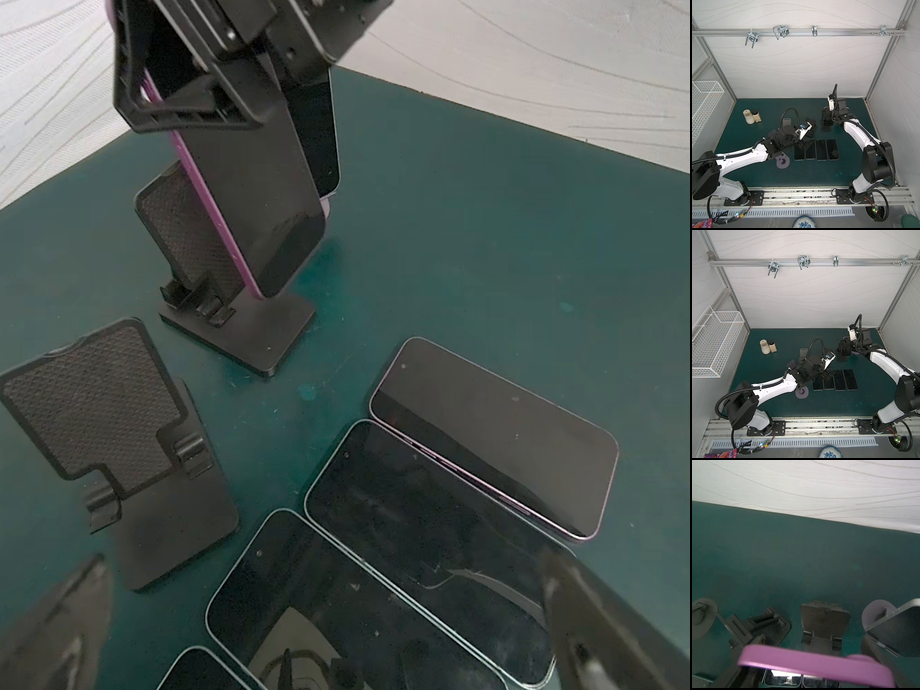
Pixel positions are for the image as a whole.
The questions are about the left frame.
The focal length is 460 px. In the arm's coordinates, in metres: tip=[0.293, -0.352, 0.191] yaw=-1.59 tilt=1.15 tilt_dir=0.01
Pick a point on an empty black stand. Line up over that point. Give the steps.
Empty black stand: at (129, 450)
Going straight down, the gripper lands at: (341, 666)
Offset right in the picture ≈ -0.110 m
Offset up in the picture ≈ 0.086 m
Picture right, in the arm's axes = (cos(yaw), sin(yaw)) = (cos(-1.59), sin(-1.59)) = (-0.019, -1.000)
Picture up, in the arm's axes = (-sin(yaw), cos(yaw)) = (1.000, -0.019)
Move = offset right × picture right + offset up × picture up = -0.110 × (-0.019, -1.000) + 0.086 × (1.000, -0.019) = (0.088, 0.108) m
New position = tip + move = (0.293, -0.352) + (0.088, 0.108) = (0.381, -0.244) m
Distance to move = √(0.088² + 0.108²) = 0.139 m
Lined up already (within 0.02 m)? 0.139 ≥ 0.02, so no
